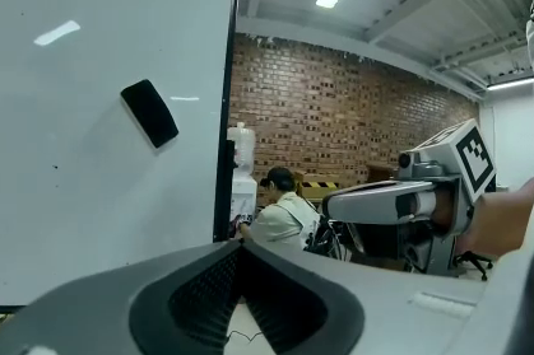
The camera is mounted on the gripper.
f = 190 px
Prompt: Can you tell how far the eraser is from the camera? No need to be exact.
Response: 0.30 m.

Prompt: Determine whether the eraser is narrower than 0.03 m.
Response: No.

